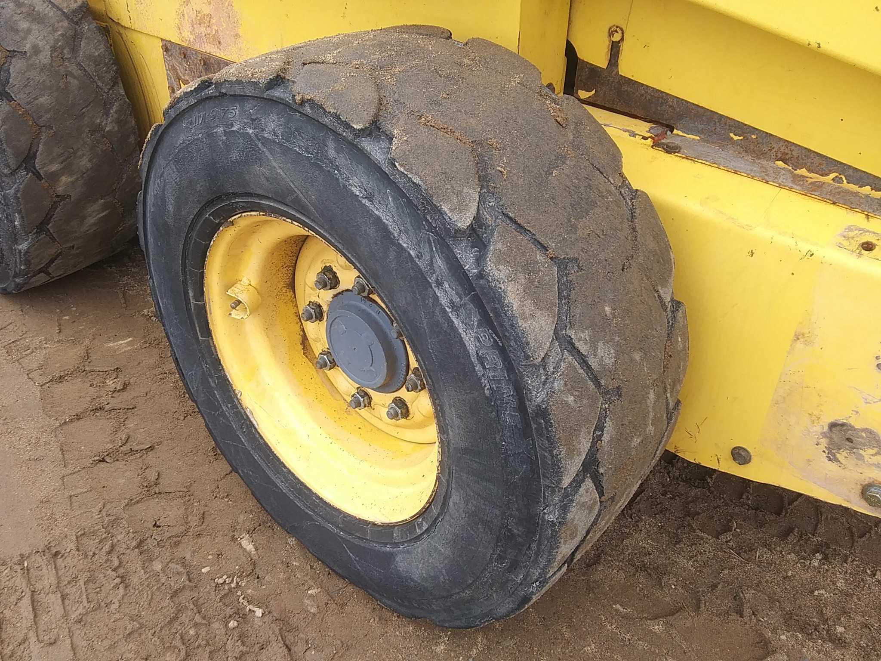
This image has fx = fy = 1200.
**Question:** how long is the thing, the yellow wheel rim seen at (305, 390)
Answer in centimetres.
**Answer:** 46.6 centimetres

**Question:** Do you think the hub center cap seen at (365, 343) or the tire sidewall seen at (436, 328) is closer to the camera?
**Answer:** the tire sidewall

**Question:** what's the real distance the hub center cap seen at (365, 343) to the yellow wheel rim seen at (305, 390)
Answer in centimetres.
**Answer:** 23.7 centimetres

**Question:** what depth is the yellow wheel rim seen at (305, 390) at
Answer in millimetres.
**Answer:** 1690 millimetres

